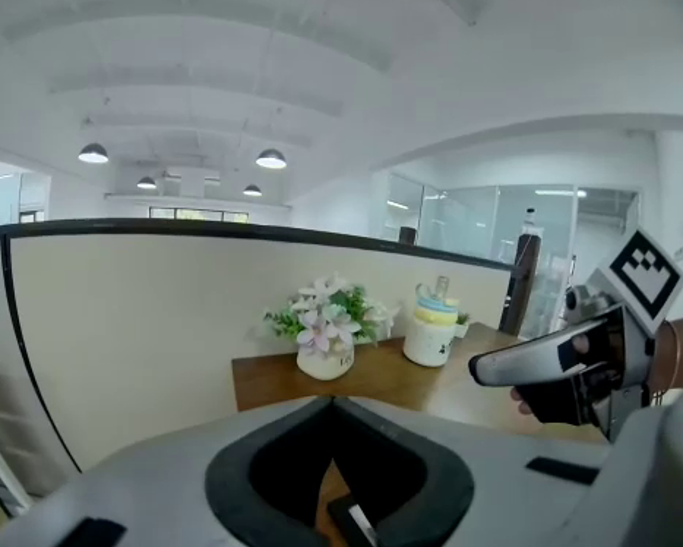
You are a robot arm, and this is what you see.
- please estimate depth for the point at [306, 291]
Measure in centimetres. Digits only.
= 40.0
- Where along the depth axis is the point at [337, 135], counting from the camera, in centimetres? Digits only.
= 387.0
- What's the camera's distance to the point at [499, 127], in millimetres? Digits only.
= 1614
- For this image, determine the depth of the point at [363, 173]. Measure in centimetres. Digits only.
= 346.1
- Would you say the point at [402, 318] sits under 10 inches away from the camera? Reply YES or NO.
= NO.
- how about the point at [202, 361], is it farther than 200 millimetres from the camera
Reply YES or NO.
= YES.
